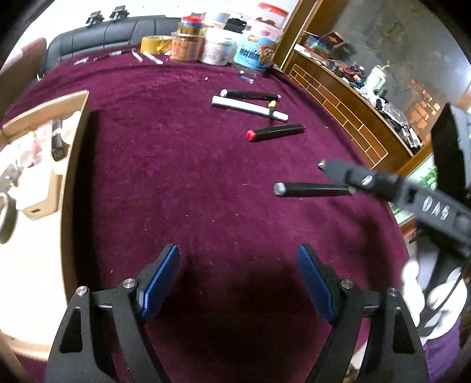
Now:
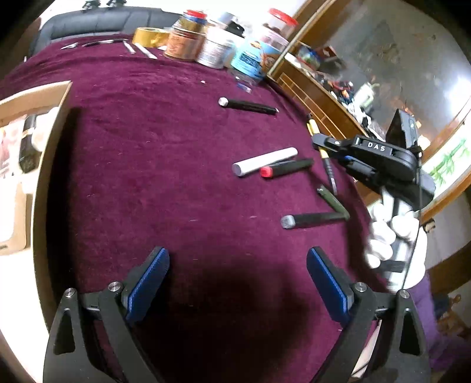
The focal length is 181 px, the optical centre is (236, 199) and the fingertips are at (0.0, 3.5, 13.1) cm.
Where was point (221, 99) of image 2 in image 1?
[222, 91]
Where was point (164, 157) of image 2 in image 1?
[169, 140]
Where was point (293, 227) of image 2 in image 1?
[285, 193]
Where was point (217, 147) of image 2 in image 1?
[218, 131]
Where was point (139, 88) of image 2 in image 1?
[147, 90]
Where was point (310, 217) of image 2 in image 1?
[307, 187]
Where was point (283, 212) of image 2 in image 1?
[277, 181]
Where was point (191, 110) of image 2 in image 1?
[194, 103]
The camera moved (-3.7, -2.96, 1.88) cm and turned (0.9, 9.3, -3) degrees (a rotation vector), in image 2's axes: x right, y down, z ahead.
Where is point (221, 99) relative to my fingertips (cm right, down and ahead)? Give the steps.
Match in image 1: (222, 91)
Lens distortion: noticeable, but triangulation still works here
With the camera's turn undone = (222, 91) rotated by (-0.9, -9.3, 3) degrees = (198, 91)
Parallax in x = 198 − 221 = -23 px
Pixels from centre = 198 − 236 = -38 px
Depth = (focal length × move right − pixels from centre × move ahead) / parallax = (181 × (-3.7) − (-38) × 1.88) / (-23) = (-669.7 − (-71.44)) / (-23) = -598.26 / (-23) = 26.0 cm
Right of the camera ≈ -2.4 cm
Down from the camera ≈ -16.1 cm
Offset = (right, down, depth) − fingertips = (-2.4, -16.1, 26.0) − (0.0, 3.5, 13.1) = (-2.4, -19.6, 12.9) cm
Between the fingers? no
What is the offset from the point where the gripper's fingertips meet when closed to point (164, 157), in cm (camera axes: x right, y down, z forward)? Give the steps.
Match in image 1: (169, 140)
Lens distortion: too large to triangulate
Depth ≈ 16.1 cm
Right of the camera ≈ -6.9 cm
Down from the camera ≈ -4.0 cm
Offset = (right, down, depth) − fingertips = (-6.9, -4.0, 16.1) − (0.0, 3.5, 13.1) = (-6.9, -7.5, 3.0) cm
Between the fingers? no
